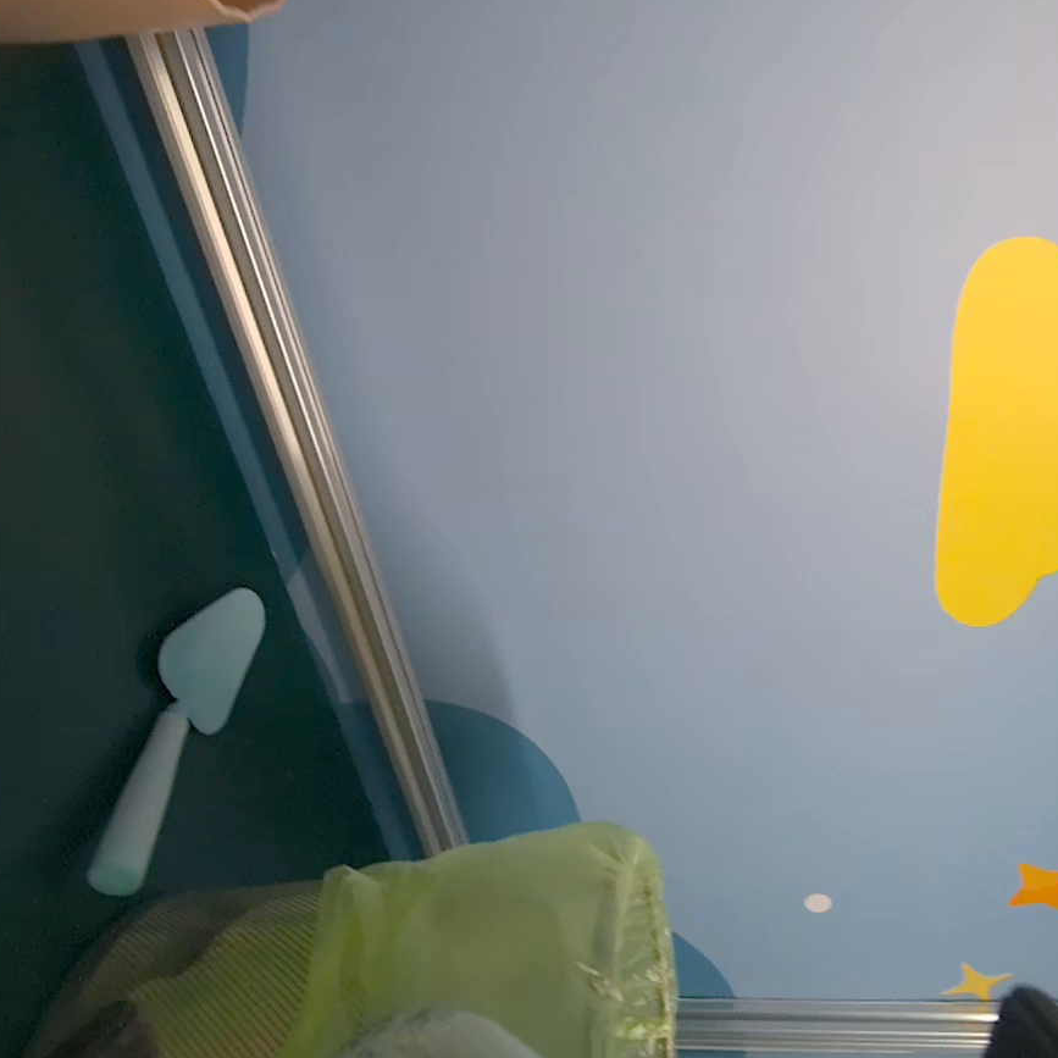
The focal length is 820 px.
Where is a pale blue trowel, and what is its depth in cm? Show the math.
Pixel: (209, 653)
Edge pixels: (107, 893), (231, 591)
Size in the image = √((231 - 107)² + (893 - 591)²) = 326 px
True size ≈ 19.2 cm
Distance from the camera = focal length × true size / size in the image = 820 × 19.2 / 326 = 48.3 cm
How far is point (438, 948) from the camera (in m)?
0.33
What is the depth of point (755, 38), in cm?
40.7
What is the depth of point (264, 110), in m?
0.46
